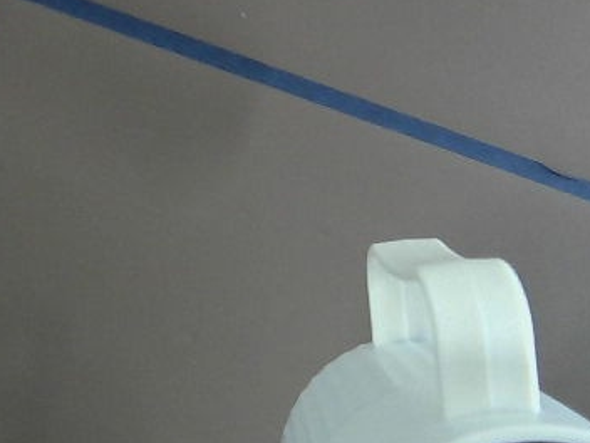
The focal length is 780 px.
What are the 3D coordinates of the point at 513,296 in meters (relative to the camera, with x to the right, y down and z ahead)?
(0.046, 0.016, 0.168)

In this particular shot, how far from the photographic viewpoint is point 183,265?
0.390 m

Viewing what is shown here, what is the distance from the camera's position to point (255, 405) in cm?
40.4

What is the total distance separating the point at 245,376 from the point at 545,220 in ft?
0.579

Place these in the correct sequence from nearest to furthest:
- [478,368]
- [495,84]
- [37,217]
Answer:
[478,368] → [37,217] → [495,84]

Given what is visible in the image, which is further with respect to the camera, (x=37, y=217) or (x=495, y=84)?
(x=495, y=84)

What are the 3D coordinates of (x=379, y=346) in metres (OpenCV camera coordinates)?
(0.022, 0.032, 0.204)

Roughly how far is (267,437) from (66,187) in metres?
0.164

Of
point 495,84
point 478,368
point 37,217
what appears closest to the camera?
point 478,368

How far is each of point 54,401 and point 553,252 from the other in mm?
269

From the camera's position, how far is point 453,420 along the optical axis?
0.163 m

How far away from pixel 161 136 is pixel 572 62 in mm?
214

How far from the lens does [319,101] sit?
39.1 cm

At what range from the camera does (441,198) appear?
1.335 feet

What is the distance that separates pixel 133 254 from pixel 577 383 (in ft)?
0.809

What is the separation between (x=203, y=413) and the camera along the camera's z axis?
40.0 centimetres

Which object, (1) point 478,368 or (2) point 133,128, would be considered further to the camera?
(2) point 133,128

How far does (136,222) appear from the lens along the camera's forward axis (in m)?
0.383

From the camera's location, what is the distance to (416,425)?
0.163 meters

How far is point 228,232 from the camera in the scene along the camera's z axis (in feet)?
1.284

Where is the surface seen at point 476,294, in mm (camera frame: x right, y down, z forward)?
(38, 15, 167)

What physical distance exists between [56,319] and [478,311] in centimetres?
27.0

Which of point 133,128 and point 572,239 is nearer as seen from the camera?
point 133,128
